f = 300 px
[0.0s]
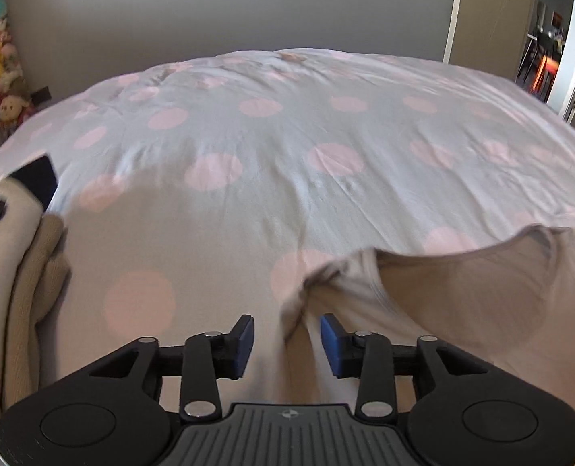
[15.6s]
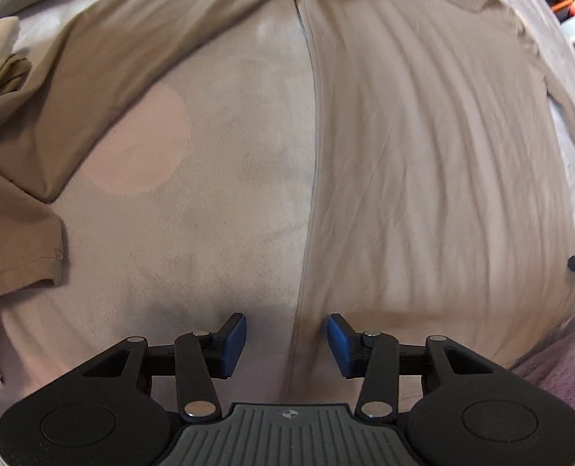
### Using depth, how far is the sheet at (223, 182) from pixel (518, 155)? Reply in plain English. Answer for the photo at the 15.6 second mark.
The vector from the sheet at (223, 182) to pixel (518, 155) has a length of 291 millimetres.

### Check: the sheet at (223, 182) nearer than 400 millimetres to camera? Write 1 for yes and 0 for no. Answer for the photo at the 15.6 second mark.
1

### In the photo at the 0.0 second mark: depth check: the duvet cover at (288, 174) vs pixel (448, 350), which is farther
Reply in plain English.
Seen from the camera, of the duvet cover at (288, 174) and pixel (448, 350) the further one is the duvet cover at (288, 174).

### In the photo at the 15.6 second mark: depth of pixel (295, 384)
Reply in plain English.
The estimated depth of pixel (295, 384) from the camera is 155 millimetres.

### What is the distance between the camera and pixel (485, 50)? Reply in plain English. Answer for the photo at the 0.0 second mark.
Along the camera's viewing axis, pixel (485, 50) is 1269 millimetres out.

